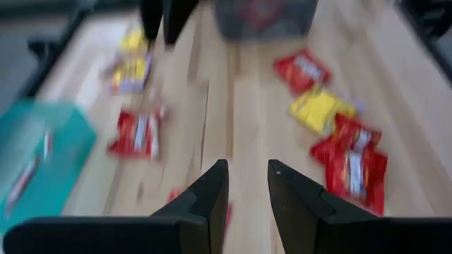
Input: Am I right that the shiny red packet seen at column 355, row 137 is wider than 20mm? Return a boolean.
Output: true
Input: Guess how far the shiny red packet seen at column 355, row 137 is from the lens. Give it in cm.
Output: Its depth is about 28.4cm.
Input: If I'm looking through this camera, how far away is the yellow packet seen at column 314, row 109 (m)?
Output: Depth: 0.325m.
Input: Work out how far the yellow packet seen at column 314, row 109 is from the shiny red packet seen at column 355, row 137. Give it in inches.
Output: Close to 2.6in.
